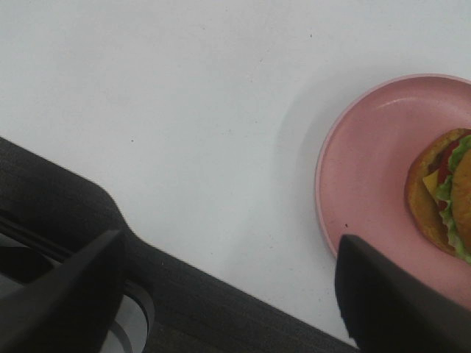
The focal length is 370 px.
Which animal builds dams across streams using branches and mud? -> The beaver
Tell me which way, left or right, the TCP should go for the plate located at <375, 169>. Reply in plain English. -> In the photo, the plate located at <375, 169> is found to the right of the gripper.
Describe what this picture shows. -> A burger sits on a round pink plate on a white surface, with dark gripper parts visible along the bottom of the view.
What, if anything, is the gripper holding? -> Nothing
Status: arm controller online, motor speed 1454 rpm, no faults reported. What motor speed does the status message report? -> 1454 rpm
